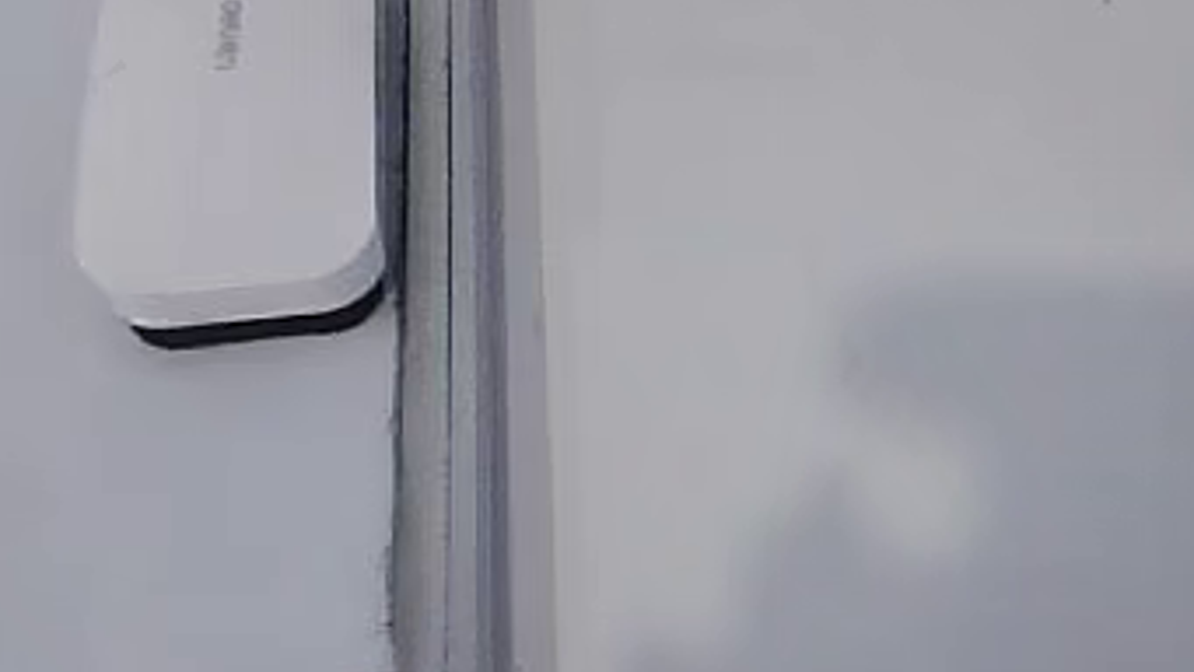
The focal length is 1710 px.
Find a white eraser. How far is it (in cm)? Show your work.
Location: (229, 141)
Opposite edges: (87, 113), (378, 109)
Span in pixels = sqrt((378 - 87)^2 + (113 - 109)^2) = 291 px
Real span: about 6.3 cm
Depth = focal length * real span / span in pixels = 1710 * 6.3 / 291 = 37.0 cm
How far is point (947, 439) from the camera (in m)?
0.37
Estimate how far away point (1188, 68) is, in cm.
44.4
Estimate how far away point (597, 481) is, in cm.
36.7
